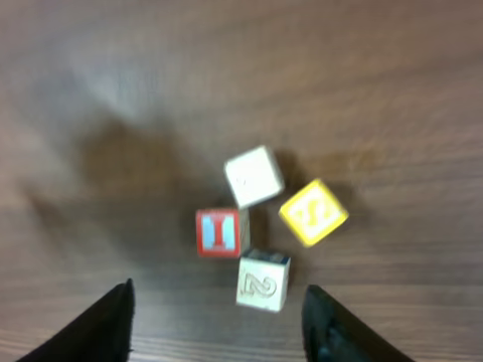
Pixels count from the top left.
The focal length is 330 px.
[request] Quick one: the red-lettered cube located at 222,222 wider than 0.021 m?
[reply] Yes.
[request] Is the yellow cube located at 314,214 narrow enough for a 0.01 m grip?
[reply] No.
[request] Can you tell me if the yellow cube located at 314,214 is right or left of the red-lettered cube located at 222,222 in this shot?
[reply] Right.
